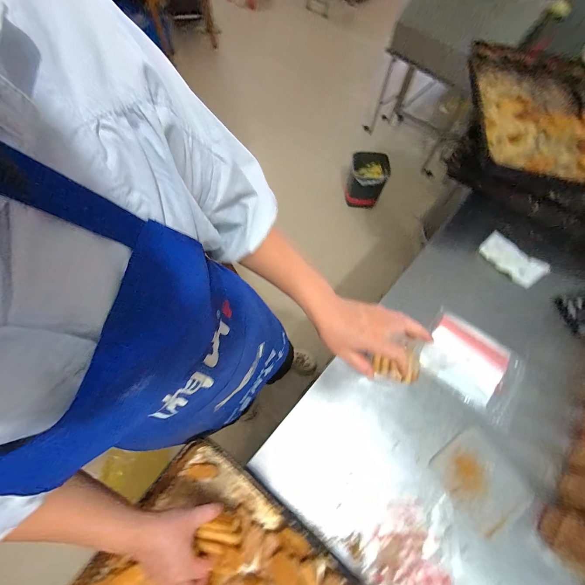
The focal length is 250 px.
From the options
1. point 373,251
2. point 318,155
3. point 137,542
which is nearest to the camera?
point 137,542

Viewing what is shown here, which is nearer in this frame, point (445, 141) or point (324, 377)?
point (324, 377)

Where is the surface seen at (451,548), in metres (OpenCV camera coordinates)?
(0.286, 0.461, 0.450)

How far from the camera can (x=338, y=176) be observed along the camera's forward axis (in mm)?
1716

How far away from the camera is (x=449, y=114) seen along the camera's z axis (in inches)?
75.79

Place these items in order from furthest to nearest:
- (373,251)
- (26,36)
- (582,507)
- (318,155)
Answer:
(373,251)
(318,155)
(582,507)
(26,36)

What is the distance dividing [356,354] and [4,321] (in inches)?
12.87

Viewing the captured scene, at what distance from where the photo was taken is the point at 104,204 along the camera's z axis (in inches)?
6.32

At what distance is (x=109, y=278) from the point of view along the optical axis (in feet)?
0.559

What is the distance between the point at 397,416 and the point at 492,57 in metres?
1.216

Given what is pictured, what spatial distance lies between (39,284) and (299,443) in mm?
533

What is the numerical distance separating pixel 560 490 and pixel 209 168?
2.645 ft

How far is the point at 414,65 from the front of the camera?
5.592 feet

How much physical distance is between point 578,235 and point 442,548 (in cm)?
88.3

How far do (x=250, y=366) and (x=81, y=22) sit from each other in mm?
479

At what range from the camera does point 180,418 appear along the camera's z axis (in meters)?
0.381

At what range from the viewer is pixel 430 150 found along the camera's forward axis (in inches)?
73.46

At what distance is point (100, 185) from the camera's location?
0.511 ft

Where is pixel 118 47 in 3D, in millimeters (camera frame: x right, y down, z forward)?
(-102, -143, 147)

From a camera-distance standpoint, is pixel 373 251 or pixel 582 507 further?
pixel 373 251

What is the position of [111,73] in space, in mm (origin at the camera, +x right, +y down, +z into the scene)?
(-106, -128, 146)

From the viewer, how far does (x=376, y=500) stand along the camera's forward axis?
478mm
